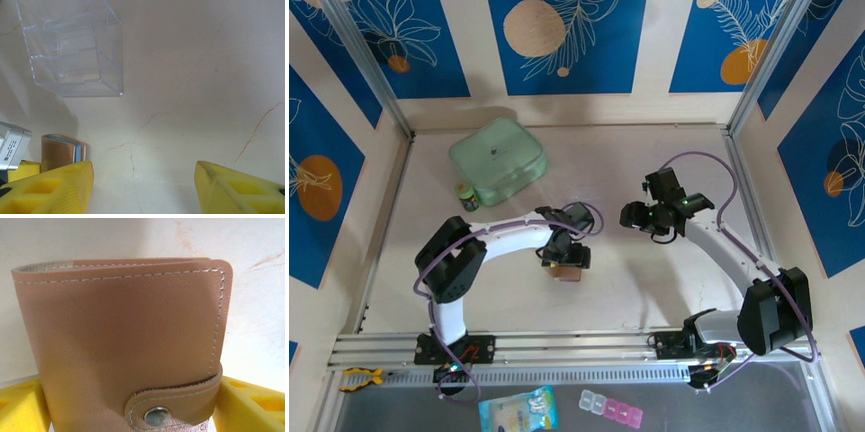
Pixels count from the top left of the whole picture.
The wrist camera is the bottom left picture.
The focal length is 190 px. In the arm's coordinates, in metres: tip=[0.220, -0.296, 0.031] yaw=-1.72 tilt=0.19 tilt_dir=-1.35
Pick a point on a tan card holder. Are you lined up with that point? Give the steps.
Tan card holder: pixel (123, 334)
Spot straight below the gripper: (131, 385)
Offset right in the image ≈ -0.005 m
Offset up in the image ≈ 0.036 m
Image right, in the arm's axes = (cos(yaw), sin(yaw)) = (cos(-1.72), sin(-1.72)) = (-0.149, -0.989)
Image up, in the arm's axes = (-sin(yaw), cos(yaw)) = (0.989, -0.149)
Move = offset right × image right + offset up × image up = -0.005 × (-0.149, -0.989) + 0.036 × (0.989, -0.149) = (0.036, 0.000) m
Target = tip + move = (0.220, -0.296) + (0.036, 0.000) = (0.256, -0.296) m
Distance to move = √(0.036² + 0.000²) = 0.036 m
Lined up (within 0.02 m)? 0.036 ≥ 0.02, so no
